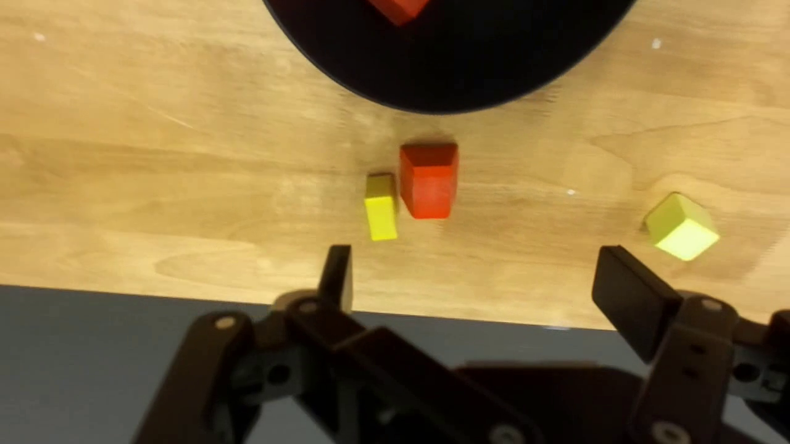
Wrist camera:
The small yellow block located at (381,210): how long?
4.7 cm.
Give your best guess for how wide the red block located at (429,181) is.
3.9 cm.
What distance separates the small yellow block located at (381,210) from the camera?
30.1 cm.
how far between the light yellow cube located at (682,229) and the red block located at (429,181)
17.9 cm.
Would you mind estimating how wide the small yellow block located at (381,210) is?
2.0 cm.
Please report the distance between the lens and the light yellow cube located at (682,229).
31.0 cm.
